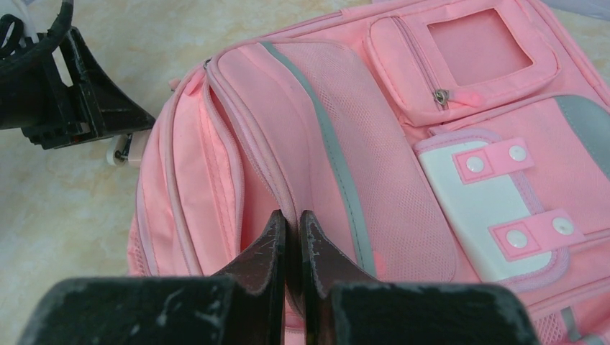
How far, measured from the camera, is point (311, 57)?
9.56 inches

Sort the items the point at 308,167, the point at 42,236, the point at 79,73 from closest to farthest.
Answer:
the point at 308,167 → the point at 79,73 → the point at 42,236

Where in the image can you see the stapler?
(119, 152)

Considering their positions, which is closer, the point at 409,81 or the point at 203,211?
the point at 203,211

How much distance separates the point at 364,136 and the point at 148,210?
182 millimetres

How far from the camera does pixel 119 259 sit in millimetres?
321

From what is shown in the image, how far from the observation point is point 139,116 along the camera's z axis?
0.343 meters

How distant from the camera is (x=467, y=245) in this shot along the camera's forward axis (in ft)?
0.692

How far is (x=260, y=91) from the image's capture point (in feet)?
0.616

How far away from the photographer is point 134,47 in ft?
1.495

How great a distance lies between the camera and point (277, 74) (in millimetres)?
206

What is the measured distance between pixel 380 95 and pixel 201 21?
35.3 centimetres

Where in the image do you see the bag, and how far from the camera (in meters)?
(374, 144), 0.223 meters

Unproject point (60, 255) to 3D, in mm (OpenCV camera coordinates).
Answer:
(-261, 86, 328)

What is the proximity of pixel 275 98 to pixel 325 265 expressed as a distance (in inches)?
5.01

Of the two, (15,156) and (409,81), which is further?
(15,156)

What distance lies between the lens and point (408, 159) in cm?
22.2

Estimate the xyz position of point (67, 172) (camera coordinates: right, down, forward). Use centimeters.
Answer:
(-28.8, -0.2, 37.1)

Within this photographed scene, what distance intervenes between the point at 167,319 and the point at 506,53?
34.0 cm
